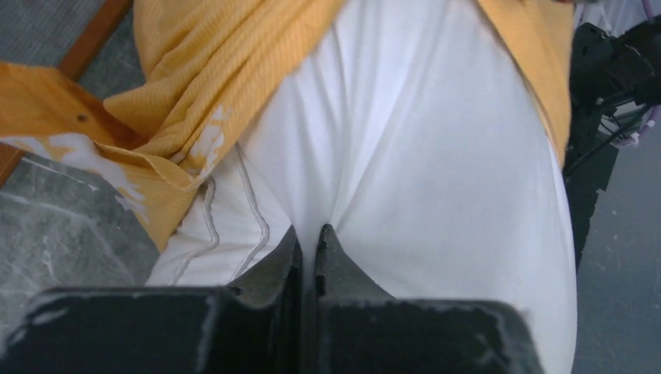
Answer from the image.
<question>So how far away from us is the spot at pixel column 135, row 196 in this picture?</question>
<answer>15.8 cm.</answer>
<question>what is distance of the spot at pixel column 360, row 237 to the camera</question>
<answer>15.1 cm.</answer>
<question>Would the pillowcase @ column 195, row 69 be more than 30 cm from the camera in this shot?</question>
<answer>No.</answer>
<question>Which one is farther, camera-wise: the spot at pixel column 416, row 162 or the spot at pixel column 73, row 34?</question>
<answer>The spot at pixel column 73, row 34.</answer>
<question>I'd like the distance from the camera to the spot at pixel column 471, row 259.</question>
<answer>16.5 cm.</answer>
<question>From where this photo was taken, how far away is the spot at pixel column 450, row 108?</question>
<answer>16.7 cm.</answer>
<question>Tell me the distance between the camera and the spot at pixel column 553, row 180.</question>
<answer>17.6 cm.</answer>
